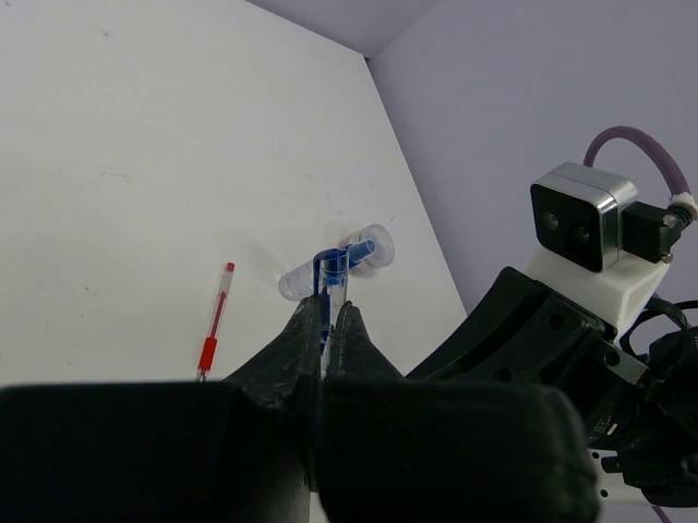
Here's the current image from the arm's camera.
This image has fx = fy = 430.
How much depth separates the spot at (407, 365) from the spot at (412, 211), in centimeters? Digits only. 17.4
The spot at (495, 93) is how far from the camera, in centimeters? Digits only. 75.2
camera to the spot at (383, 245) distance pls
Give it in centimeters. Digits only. 57.8
